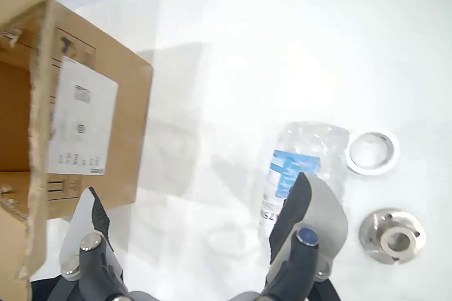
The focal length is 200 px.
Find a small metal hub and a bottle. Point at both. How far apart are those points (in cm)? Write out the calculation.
Small metal hub: at (391, 234), depth ≈ 18.5 cm
Bottle: at (310, 148), depth ≈ 17.8 cm
Difference in the image plane ≈ 11.8 cm
Depth difference = 18.5 - 17.8 = 0.7 cm
Total distance = sqrt(difference in the image plane^2 + depth difference^2) = sqrt(11.8^2 + 0.7^2) = 11.8 cm
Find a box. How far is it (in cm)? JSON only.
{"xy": [3, 81], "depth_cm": 35.4}
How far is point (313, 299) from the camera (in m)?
0.080
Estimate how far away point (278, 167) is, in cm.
19.8
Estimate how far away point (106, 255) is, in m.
0.077
